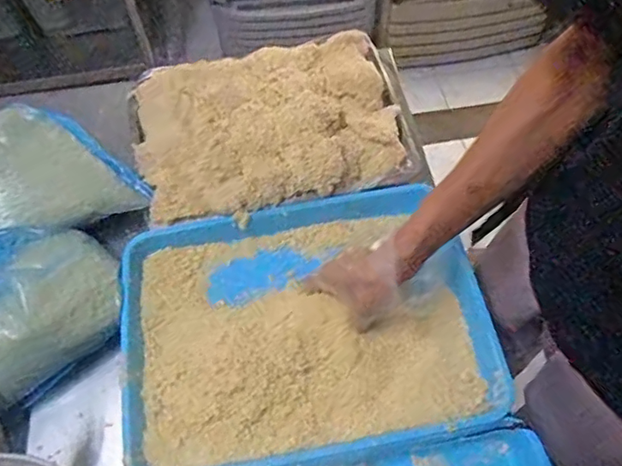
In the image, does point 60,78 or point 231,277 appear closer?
point 231,277

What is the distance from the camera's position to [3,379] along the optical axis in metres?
0.563

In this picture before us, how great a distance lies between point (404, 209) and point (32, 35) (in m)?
1.553

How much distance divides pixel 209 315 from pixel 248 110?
270 millimetres

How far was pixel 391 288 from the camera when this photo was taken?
55.1cm

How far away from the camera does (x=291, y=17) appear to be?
181.5 centimetres

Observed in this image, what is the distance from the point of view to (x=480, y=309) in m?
0.624

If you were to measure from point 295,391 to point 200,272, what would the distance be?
201mm

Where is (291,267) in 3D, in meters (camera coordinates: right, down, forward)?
(-0.025, 0.044, 0.689)

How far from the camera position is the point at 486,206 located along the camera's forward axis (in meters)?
0.533

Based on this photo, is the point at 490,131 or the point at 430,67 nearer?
the point at 490,131

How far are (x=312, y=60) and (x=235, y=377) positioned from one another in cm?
46.1

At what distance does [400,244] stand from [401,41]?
1.481 metres

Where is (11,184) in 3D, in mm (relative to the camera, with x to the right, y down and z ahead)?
(-359, -58, 653)

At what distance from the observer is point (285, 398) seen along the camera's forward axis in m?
0.584

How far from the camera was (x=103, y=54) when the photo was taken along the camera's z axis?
71.98 inches

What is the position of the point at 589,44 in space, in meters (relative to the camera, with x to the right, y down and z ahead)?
(0.243, -0.165, 0.477)

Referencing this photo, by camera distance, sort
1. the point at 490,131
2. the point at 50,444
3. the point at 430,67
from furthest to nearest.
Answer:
1. the point at 430,67
2. the point at 50,444
3. the point at 490,131

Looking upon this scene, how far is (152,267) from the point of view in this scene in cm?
69.1

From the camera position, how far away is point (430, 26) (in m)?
1.834

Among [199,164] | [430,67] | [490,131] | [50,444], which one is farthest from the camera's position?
[430,67]

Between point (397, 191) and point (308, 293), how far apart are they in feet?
0.585

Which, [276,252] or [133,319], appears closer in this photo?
[133,319]
